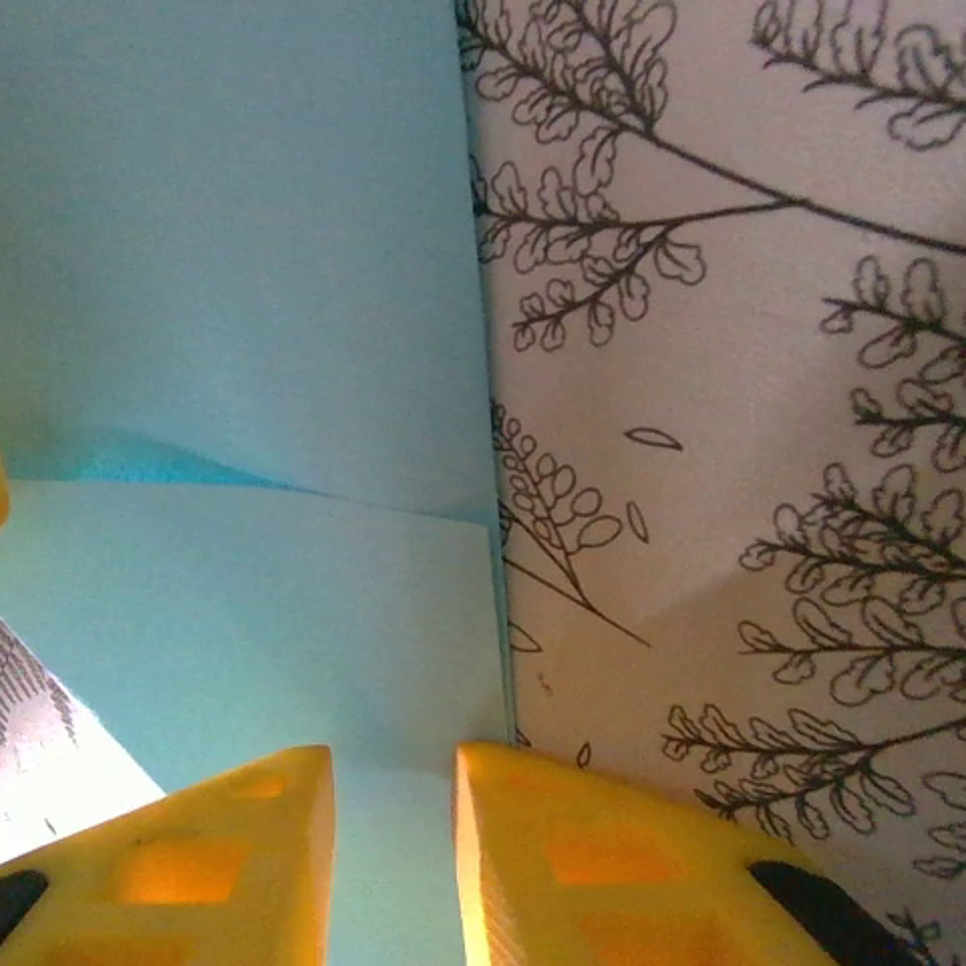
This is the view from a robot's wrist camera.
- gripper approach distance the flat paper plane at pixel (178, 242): 1 inch.
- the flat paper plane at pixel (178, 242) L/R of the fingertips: Left.
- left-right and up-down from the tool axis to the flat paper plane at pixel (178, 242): Shift 26 mm left and 58 mm up.
